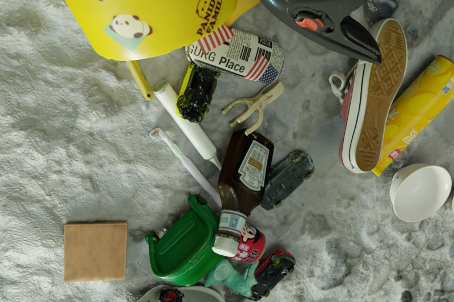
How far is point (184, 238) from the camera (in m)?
0.807
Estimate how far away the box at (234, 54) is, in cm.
74.2
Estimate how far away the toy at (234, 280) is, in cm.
95.2
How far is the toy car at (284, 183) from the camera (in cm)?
89.0
